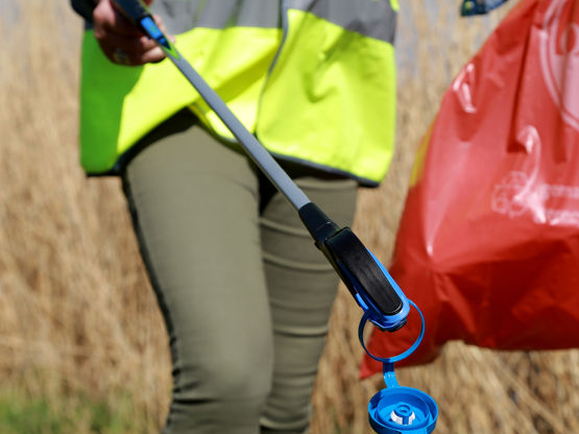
Which has the larger distance to the camera, the grey reflective stripe on vest near (270, 8) or the grabber tool near (332, 240)?
=> The grey reflective stripe on vest.
Which one is less deep in the scene, the spot at pixel (154, 42) or the spot at pixel (360, 81)?
=> Closer: the spot at pixel (154, 42)
Depth estimate for the metal telescopic shaft near (208, 94), please. (in feet)
=> Looks like 4.9 feet.
Nearer to camera: the spot at pixel (472, 90), or the plastic cap with ring near (399, 400)?
=> The plastic cap with ring near (399, 400) is closer.
Give the depth of the spot at pixel (166, 102) relative to the camera. (in feet)
=> Maybe 5.8 feet.
Taking depth into account, what's the distance between the spot at pixel (472, 90) and the plastic cap with ring near (399, 400) (feet)?
=> Straight line: 2.7 feet.
